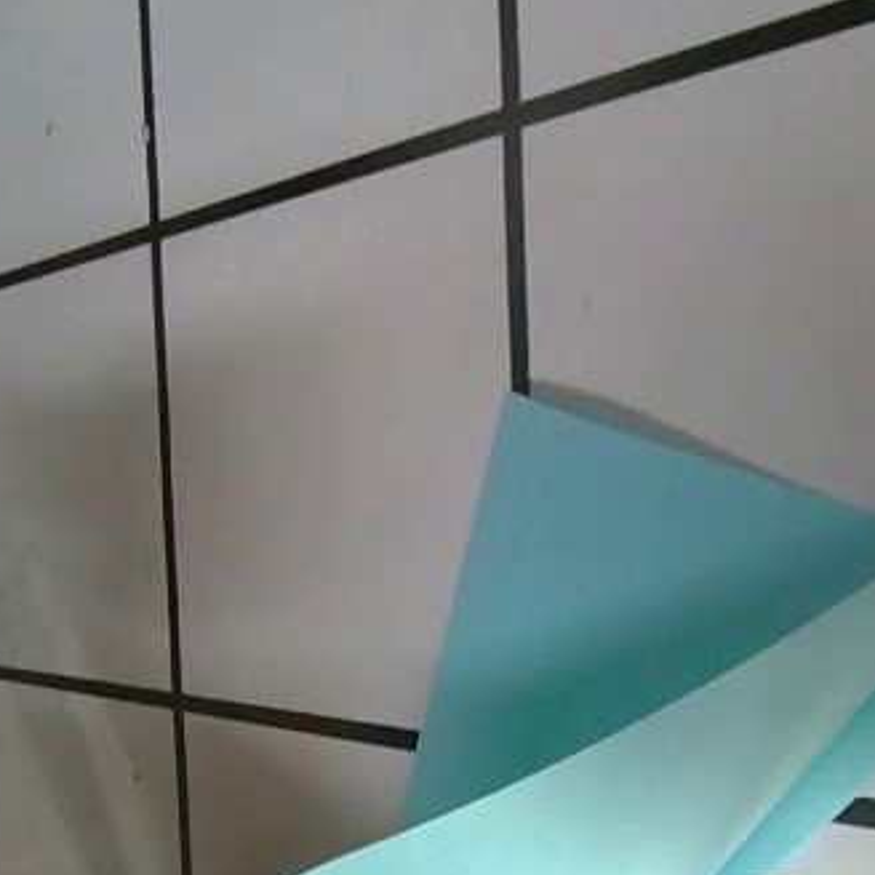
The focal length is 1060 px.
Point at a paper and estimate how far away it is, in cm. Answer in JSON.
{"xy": [694, 649], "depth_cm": 14.8}
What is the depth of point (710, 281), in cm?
14.3
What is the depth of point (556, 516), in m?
0.162
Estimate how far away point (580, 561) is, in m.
0.159
